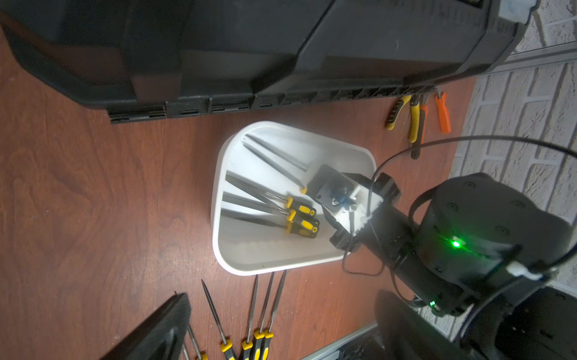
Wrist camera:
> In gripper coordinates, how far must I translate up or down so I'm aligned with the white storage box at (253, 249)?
10.7 cm down
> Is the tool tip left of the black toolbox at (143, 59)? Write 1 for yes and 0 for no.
0
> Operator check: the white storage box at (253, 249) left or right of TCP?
left
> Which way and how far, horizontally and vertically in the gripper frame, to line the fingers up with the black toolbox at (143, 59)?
4.9 cm left and 9.3 cm up
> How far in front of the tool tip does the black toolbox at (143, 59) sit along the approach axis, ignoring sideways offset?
about 1.9 cm
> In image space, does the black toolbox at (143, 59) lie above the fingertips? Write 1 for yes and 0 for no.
1
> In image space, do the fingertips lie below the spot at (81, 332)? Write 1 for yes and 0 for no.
0
